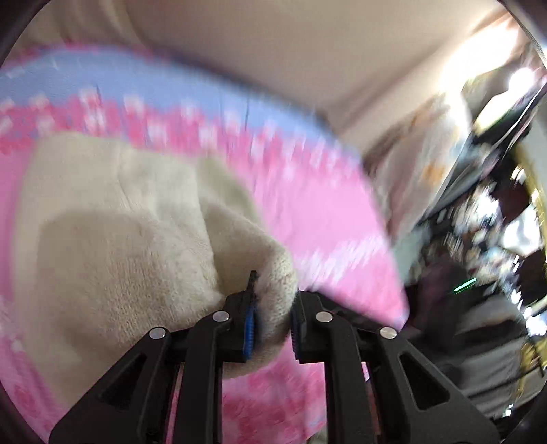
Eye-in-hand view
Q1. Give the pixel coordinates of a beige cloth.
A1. (274,44)

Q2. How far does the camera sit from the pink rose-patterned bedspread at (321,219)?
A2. ~16.3 in

